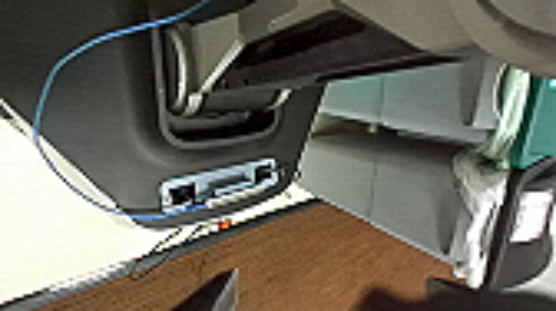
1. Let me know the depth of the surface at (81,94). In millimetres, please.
roughly 377 millimetres
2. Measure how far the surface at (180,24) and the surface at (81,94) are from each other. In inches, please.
roughly 6.0 inches
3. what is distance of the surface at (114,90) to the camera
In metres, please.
roughly 0.397 metres
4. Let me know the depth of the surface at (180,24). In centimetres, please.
roughly 36.9 centimetres
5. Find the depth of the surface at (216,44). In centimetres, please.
roughly 35.4 centimetres
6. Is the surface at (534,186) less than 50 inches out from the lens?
yes
